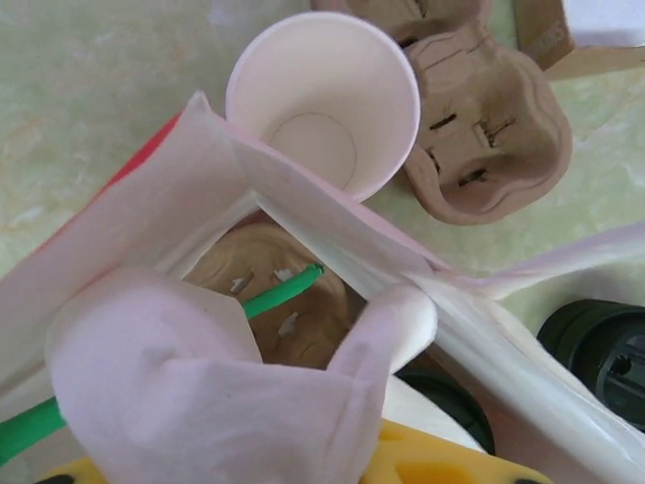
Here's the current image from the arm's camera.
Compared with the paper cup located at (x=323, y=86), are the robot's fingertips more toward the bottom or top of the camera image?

Bottom.

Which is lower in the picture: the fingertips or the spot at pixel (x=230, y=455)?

The spot at pixel (x=230, y=455).

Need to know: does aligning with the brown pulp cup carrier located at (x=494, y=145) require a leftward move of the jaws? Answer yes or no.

No.

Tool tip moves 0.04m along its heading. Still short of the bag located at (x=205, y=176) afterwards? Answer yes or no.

No.

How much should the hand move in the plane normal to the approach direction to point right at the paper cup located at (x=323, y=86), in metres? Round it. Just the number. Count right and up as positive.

0.02, 0.04

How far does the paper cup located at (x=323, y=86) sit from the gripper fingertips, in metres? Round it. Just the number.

0.19

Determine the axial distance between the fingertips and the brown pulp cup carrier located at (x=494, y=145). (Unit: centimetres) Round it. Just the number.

26

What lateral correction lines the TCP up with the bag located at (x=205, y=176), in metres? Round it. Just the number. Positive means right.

-0.02

